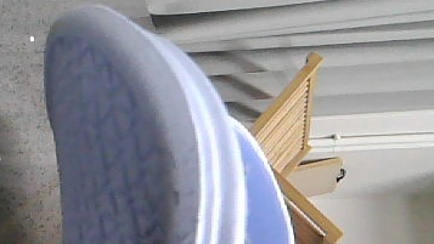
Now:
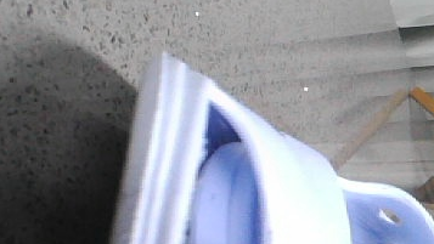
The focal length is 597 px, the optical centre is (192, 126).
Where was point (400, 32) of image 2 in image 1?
[152, 18]
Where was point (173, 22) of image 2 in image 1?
out of view
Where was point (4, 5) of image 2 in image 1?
out of view
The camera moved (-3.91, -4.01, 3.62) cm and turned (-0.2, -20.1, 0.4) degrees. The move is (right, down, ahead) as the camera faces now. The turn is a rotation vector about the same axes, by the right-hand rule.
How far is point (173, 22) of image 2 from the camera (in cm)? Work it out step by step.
In image 1: out of view, so can't triangulate
Depth ≈ 25.7 cm
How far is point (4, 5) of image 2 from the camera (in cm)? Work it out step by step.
In image 1: out of view, so can't triangulate
Depth ≈ 16.9 cm
